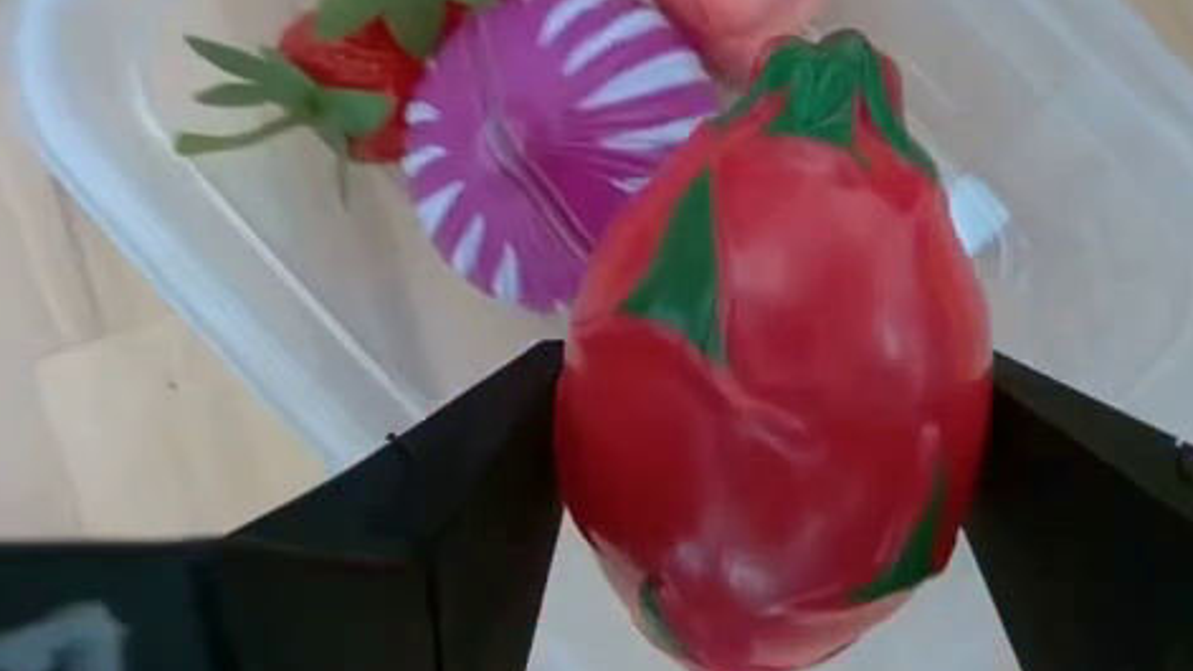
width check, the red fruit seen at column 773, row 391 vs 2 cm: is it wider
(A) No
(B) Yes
B
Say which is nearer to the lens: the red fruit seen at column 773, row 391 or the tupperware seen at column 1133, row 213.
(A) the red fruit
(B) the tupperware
A
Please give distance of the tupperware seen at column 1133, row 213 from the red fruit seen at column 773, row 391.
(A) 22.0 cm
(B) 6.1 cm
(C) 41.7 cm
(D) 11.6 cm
D
